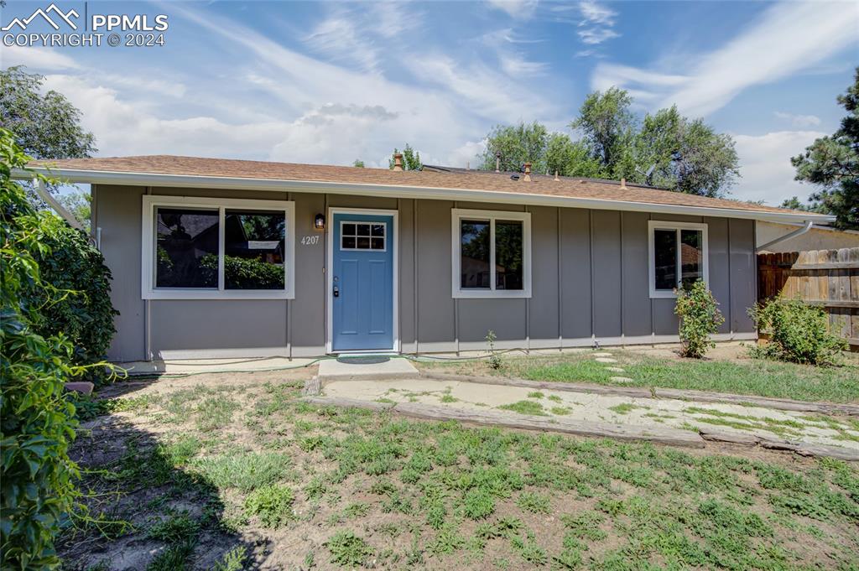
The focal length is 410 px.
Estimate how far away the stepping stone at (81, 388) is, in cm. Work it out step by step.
Edge pixels: (65, 387), (93, 388)
True span ≈ 28.4 cm
Span in pixels = √((93 − 65)² + (388 − 387)²) = 28 px
Distance from the camera = focal length × true span / span in pixels = 410 × 28.4 / 28 = 415.9 cm
